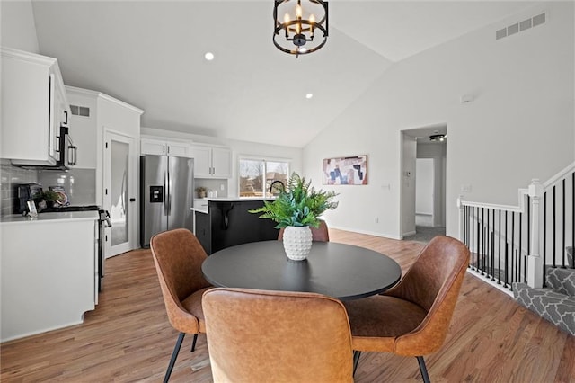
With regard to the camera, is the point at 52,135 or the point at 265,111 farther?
the point at 265,111

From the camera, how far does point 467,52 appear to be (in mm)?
4730

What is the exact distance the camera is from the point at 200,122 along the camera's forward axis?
242 inches

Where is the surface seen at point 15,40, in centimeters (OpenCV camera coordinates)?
(-279, -155, 279)

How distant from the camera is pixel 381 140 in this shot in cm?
627

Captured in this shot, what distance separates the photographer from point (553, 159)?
3.85 m

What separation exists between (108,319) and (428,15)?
568cm

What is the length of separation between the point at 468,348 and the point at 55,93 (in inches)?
158

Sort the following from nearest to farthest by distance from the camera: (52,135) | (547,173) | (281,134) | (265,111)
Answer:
(52,135)
(547,173)
(265,111)
(281,134)

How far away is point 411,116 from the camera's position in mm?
5645

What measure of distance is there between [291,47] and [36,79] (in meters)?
3.69

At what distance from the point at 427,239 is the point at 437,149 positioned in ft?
11.3

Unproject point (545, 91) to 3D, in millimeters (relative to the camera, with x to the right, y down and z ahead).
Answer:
(3738, -1450, 3932)

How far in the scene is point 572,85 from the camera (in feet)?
12.2

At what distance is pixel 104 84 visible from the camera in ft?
14.8

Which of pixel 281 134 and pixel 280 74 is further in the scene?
pixel 281 134

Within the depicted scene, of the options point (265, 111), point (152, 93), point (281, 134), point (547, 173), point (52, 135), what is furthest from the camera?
point (281, 134)

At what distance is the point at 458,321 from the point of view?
238 centimetres

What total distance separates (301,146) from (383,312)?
24.2 ft

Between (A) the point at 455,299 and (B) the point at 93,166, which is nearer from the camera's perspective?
(A) the point at 455,299

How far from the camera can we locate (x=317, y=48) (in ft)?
8.32

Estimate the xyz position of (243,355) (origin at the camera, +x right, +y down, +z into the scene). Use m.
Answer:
(-0.13, 0.49, 0.81)

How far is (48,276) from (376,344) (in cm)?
250
